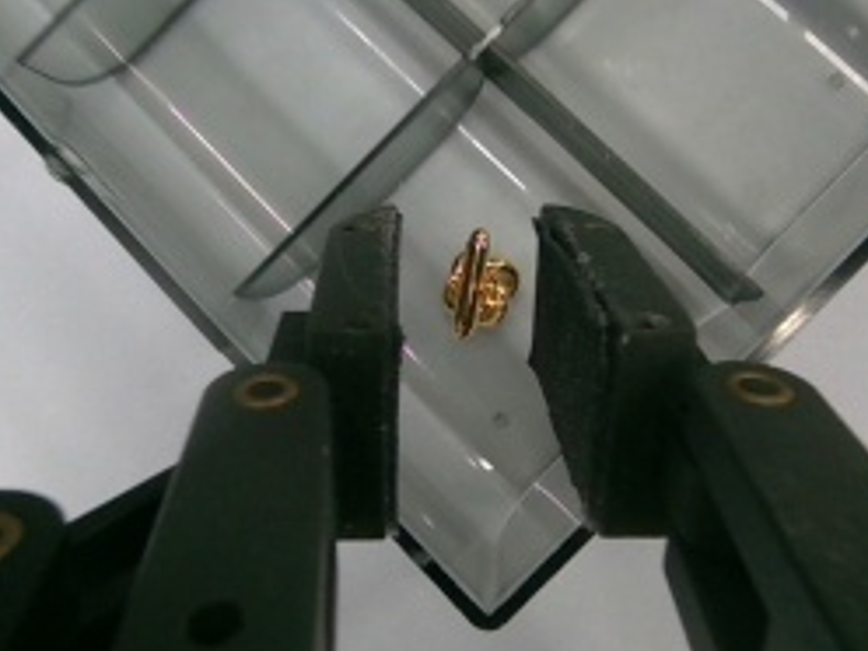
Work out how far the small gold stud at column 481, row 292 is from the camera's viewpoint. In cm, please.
13.9 cm
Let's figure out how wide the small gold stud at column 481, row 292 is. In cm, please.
1.2 cm
